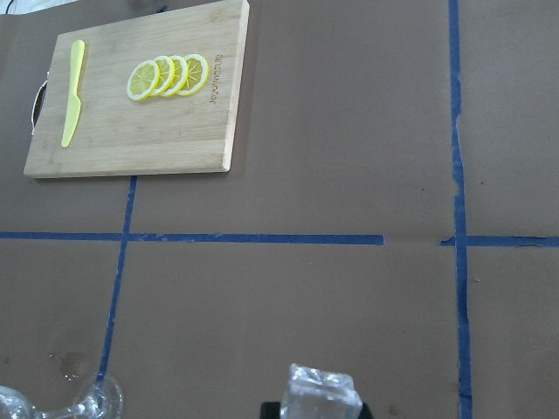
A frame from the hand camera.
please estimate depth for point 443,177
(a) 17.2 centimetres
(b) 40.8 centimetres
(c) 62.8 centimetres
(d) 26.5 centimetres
b
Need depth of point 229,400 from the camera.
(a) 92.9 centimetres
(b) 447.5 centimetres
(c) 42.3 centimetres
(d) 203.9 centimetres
c
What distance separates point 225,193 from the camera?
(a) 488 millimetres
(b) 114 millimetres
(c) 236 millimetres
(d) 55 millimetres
a
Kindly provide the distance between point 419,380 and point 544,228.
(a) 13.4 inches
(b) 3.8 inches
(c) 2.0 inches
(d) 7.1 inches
d
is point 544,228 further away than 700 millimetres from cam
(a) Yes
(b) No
b
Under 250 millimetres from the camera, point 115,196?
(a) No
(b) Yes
a
